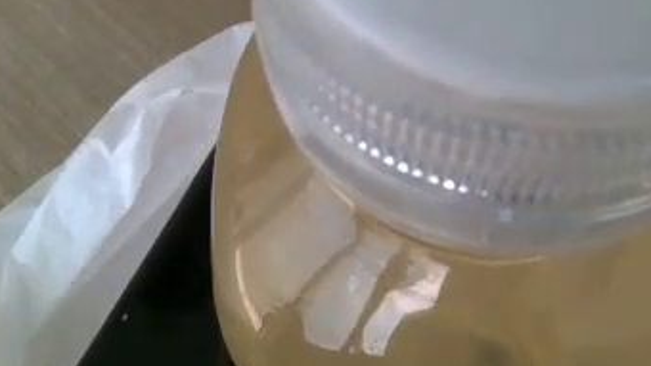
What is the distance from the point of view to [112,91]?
0.29 m

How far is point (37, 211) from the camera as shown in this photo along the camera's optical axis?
0.20m

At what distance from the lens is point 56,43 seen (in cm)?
29.4

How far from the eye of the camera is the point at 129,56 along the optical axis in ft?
0.97

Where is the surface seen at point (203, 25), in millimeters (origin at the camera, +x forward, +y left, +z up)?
(308, 60, 78)

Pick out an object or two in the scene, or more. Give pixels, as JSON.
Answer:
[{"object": "bottle", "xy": [473, 284]}]

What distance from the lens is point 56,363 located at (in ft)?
0.65

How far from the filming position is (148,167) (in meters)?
0.19

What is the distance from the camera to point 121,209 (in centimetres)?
19.7

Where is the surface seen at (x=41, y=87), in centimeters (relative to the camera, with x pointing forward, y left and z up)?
(28.4, 12.6, 4.3)

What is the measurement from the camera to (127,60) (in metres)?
0.29
